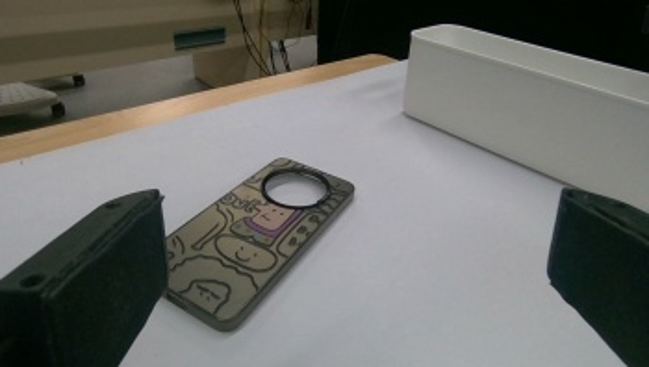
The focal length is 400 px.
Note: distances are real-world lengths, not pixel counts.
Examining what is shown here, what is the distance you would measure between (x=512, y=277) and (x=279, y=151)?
0.748 ft

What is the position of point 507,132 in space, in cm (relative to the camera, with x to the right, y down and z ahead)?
(18.0, -5.0, 39.9)

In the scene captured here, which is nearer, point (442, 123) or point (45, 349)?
point (45, 349)

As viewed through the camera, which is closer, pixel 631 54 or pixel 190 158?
pixel 190 158

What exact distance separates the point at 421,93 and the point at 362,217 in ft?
0.658

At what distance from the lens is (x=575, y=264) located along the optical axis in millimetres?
84

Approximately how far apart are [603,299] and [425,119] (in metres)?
0.402

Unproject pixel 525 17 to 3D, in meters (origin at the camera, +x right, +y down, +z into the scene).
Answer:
(0.538, -0.445, 1.079)

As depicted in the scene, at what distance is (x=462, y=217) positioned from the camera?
1.078 ft

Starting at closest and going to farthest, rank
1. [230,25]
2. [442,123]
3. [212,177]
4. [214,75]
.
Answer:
1. [212,177]
2. [442,123]
3. [230,25]
4. [214,75]

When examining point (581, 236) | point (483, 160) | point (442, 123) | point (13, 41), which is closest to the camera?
point (581, 236)

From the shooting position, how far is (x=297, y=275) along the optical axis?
262 millimetres

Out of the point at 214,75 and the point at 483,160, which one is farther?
the point at 214,75

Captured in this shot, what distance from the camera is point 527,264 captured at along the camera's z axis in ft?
0.950

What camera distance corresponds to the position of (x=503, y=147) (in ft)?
1.337

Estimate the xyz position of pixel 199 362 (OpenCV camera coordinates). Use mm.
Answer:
(-65, 92, 206)

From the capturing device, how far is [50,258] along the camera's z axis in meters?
0.060

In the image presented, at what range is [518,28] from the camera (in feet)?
3.613

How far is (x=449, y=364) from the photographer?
0.218 m

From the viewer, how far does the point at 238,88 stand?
22.55 inches

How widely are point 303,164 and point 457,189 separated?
0.141 meters

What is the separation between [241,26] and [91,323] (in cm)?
169.0

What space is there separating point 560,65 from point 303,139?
11.08 inches
